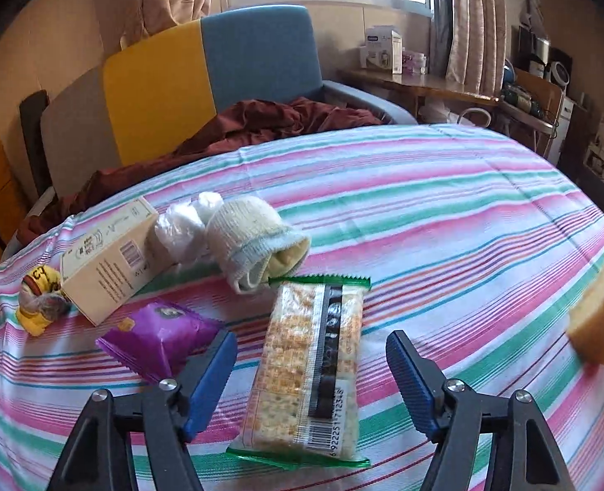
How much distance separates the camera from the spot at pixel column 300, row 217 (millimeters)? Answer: 217 millimeters
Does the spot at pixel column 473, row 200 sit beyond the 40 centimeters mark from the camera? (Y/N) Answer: N
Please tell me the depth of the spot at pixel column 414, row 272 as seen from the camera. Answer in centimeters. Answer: 16.2 centimeters
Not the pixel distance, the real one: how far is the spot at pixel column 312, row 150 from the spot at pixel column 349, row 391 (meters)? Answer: 0.293 meters
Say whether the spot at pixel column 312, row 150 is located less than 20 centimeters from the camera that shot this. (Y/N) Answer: N
